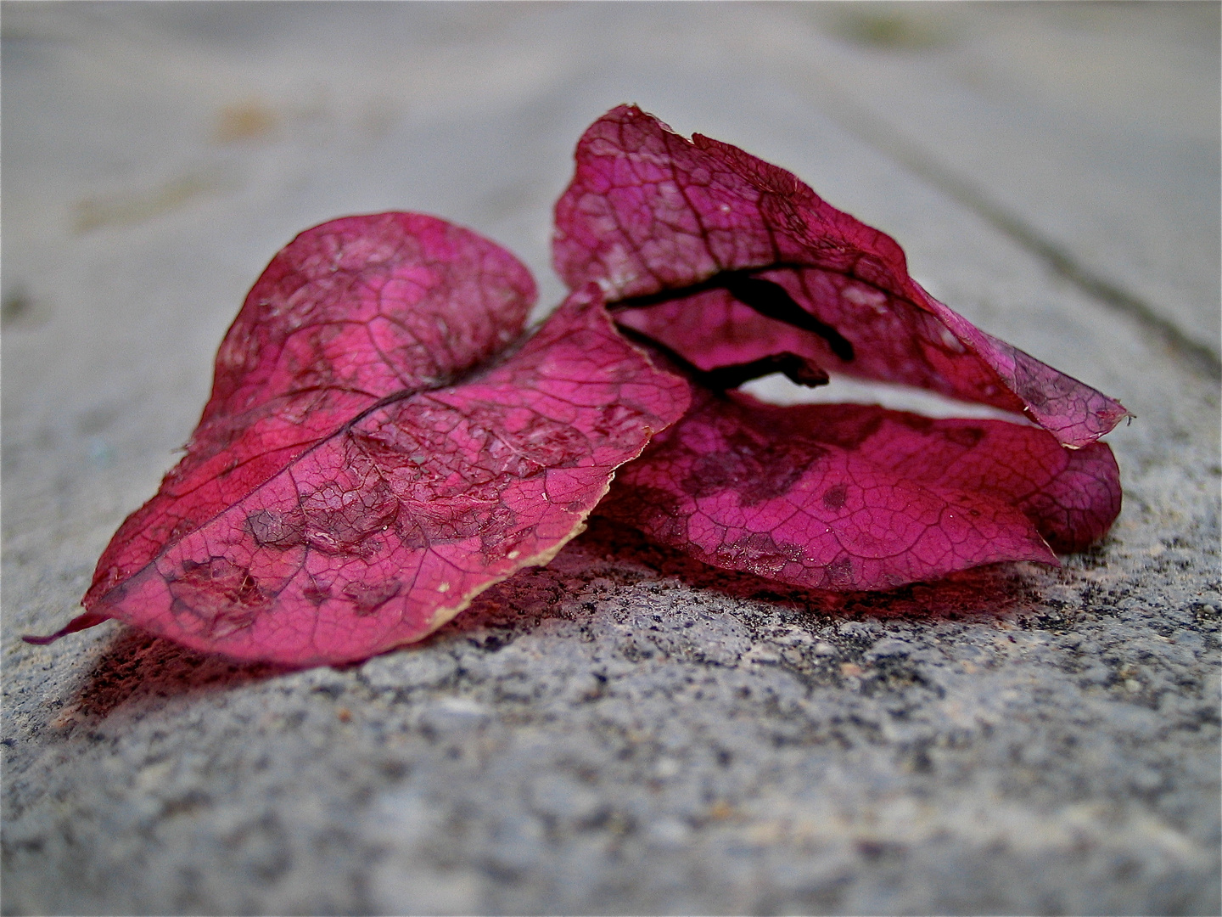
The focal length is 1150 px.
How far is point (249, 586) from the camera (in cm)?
5.2
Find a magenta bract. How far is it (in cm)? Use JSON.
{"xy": [533, 430], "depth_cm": 5.8}
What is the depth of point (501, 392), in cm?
6.0
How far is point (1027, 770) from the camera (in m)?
0.046
